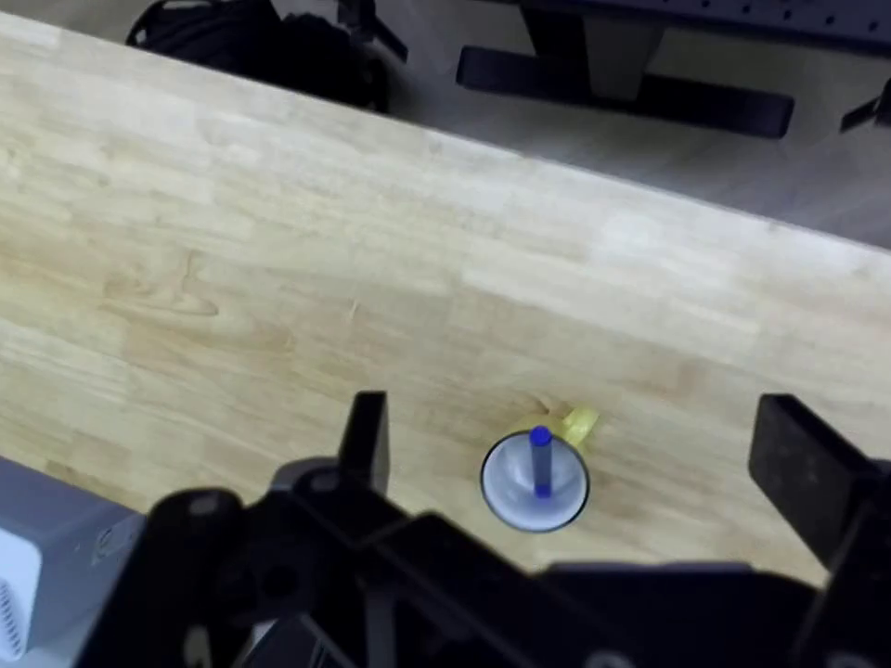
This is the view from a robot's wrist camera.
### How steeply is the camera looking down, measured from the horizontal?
about 75°

